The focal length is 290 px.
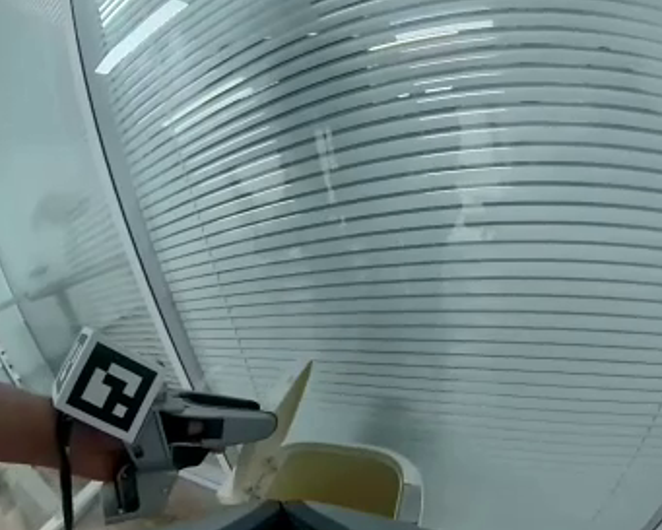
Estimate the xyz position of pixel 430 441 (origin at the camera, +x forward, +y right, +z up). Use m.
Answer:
(0.401, 0.166, -0.271)

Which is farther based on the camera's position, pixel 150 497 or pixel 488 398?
pixel 488 398

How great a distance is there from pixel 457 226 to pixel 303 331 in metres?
0.25

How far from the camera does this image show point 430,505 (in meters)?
0.43

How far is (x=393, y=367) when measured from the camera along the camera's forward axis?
397 mm

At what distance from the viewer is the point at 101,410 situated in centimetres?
15.7

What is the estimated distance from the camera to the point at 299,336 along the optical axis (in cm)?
43.5

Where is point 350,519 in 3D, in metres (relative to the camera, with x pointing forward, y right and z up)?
(0.070, 0.008, -0.079)

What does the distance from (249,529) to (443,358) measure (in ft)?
1.18

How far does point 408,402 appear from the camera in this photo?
1.316 ft

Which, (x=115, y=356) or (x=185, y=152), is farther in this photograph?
(x=185, y=152)

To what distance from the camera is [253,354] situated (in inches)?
18.62

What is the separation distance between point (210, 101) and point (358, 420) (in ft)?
1.72

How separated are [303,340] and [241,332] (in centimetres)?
11.5

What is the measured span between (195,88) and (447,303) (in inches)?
17.34

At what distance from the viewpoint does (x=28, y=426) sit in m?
0.14

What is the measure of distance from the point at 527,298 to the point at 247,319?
1.299 ft

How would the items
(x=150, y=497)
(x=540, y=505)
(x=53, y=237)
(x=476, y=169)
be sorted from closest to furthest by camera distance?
(x=150, y=497)
(x=476, y=169)
(x=540, y=505)
(x=53, y=237)

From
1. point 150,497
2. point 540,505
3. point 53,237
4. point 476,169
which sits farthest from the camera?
point 53,237

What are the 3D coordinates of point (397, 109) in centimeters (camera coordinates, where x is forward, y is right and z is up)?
(31.4, 7.1, 16.8)

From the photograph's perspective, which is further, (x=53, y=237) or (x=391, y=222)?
(x=53, y=237)

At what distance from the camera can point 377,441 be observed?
0.43m

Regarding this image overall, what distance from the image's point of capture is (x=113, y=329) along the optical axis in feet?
1.88
